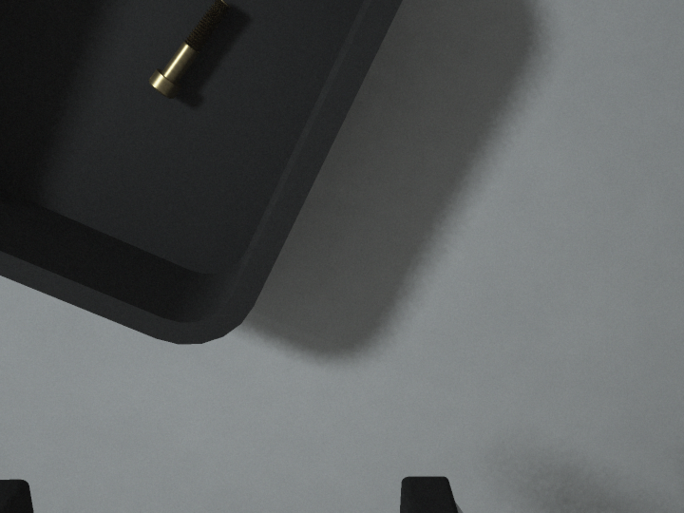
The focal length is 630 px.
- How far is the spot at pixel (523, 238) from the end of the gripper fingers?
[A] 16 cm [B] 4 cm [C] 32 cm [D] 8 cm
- [A]
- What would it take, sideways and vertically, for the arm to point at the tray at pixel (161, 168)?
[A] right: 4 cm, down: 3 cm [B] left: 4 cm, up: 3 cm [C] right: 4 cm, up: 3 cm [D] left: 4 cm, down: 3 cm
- [B]
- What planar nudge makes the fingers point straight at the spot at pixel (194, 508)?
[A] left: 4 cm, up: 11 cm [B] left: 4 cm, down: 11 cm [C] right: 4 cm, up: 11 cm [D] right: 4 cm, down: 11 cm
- [B]
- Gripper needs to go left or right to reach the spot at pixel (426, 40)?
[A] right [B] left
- [A]
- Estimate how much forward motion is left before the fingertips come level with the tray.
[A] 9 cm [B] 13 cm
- [B]
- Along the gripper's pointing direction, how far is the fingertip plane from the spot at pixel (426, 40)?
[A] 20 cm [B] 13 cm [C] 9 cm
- [B]
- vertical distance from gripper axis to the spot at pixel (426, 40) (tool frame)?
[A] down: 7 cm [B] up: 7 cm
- [B]
